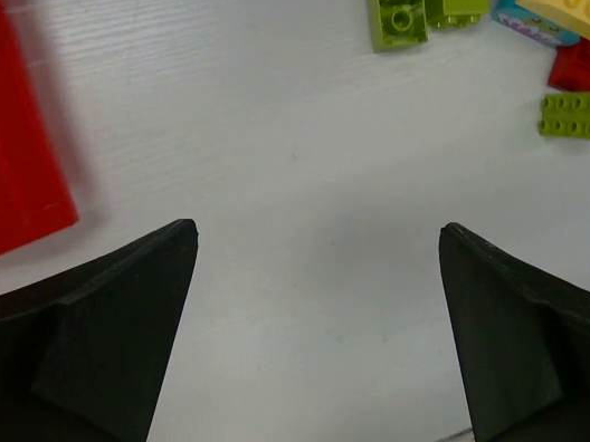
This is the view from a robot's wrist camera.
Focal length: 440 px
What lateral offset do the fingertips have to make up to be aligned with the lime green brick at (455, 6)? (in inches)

right by 3.2

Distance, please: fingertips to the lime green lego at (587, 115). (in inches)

9.4

